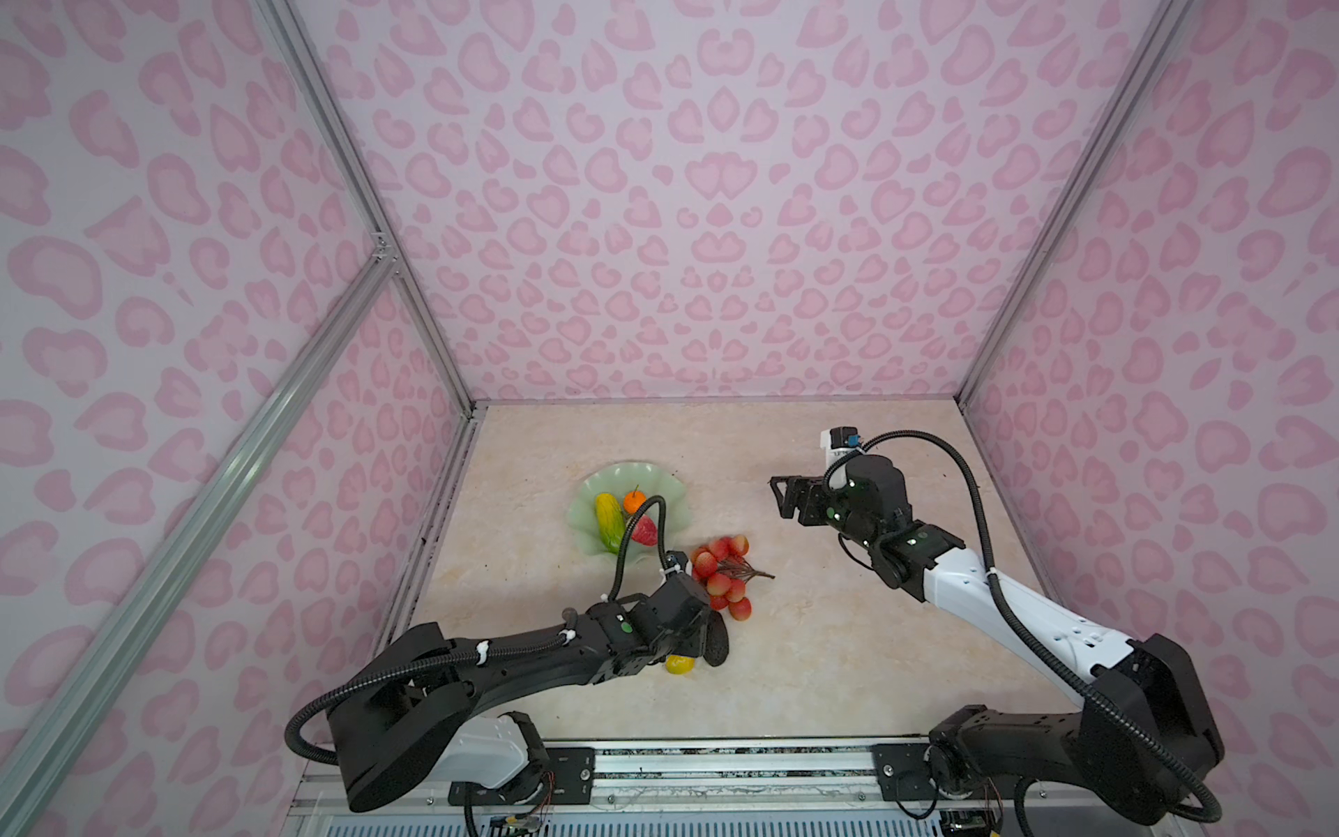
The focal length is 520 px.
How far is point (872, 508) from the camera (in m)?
0.622
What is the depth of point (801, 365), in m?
1.200
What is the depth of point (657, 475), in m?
1.029
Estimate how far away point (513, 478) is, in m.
1.098
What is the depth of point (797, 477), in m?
0.749
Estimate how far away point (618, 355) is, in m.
1.172
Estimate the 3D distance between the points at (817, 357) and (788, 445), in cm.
21.6
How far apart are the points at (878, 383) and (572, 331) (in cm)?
71.5
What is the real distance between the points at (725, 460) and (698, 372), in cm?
22.7
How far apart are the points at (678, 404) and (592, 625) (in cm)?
70.3
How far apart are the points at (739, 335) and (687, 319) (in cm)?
12.0
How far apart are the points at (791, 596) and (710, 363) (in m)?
0.540
